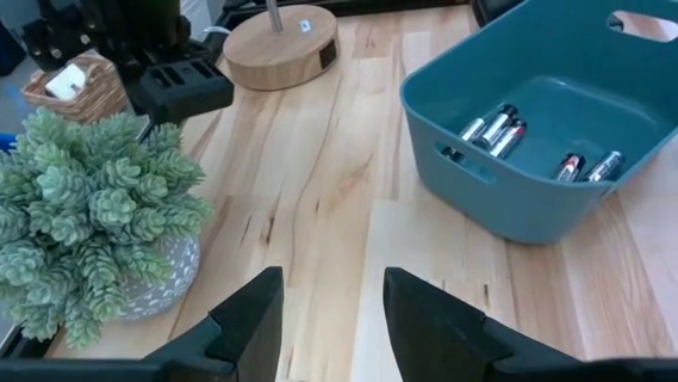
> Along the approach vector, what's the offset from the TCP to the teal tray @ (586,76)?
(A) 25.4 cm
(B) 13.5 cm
A
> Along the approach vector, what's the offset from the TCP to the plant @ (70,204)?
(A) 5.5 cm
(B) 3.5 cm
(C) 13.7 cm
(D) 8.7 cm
D
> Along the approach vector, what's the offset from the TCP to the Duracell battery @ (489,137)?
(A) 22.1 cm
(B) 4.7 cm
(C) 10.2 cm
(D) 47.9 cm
A
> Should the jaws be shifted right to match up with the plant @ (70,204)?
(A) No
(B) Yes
A
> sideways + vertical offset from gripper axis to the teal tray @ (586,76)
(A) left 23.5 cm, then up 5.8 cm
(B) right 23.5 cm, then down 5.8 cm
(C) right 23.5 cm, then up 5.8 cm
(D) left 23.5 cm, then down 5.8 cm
C
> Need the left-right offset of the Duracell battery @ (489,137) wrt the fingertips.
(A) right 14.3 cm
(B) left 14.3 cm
A
